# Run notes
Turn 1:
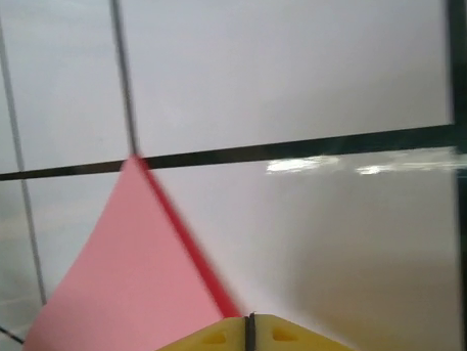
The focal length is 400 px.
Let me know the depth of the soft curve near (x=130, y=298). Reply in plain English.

Its depth is about 15.1 cm.

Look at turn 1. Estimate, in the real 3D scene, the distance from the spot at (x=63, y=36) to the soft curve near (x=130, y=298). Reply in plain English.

Estimated: 10.4 cm.

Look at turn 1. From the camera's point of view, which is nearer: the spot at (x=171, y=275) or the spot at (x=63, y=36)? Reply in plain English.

The spot at (x=171, y=275) is closer.

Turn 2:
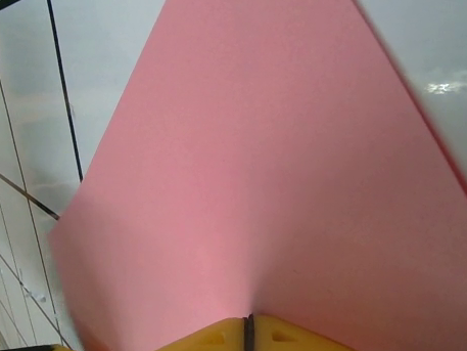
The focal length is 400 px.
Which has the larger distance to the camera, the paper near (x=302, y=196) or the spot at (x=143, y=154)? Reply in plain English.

Probably the spot at (x=143, y=154).

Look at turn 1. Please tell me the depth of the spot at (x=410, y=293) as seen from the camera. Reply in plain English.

The camera is 8.0 cm from the spot at (x=410, y=293).

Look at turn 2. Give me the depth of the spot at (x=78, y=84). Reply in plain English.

I'd say 14.0 cm.

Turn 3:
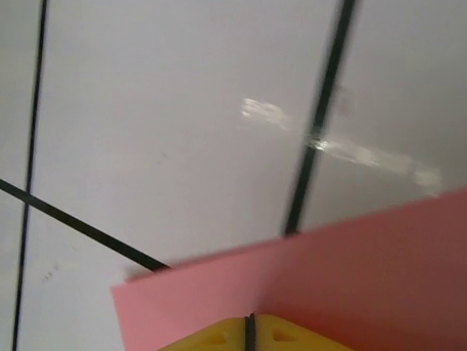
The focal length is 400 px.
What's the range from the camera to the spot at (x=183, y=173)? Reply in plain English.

Maybe 10.8 cm.

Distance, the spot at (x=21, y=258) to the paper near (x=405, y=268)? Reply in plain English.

Looks like 13.6 cm.

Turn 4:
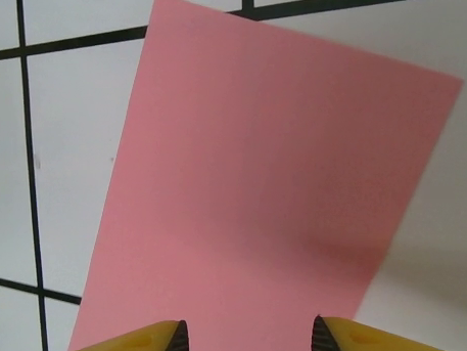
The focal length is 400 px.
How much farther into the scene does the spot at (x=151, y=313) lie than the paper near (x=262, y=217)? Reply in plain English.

That's about 2.4 cm.

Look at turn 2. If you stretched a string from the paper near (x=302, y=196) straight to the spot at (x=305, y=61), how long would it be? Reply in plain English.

Close to 2.4 cm.

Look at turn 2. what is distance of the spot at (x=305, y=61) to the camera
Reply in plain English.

Looks like 6.6 cm.

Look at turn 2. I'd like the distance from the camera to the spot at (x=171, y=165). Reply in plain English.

10.6 cm.

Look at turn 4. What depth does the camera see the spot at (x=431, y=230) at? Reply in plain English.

Roughly 10.1 cm from the viewpoint.

